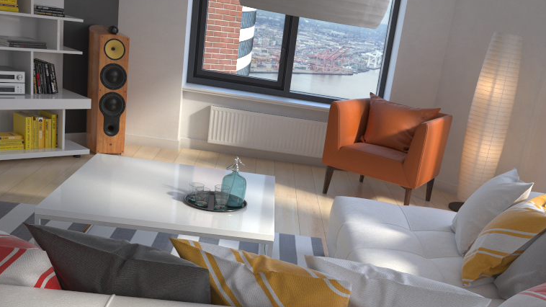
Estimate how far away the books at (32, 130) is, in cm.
511.4
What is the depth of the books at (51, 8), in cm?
496.2
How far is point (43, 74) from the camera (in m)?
5.080
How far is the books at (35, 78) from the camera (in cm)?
503.2
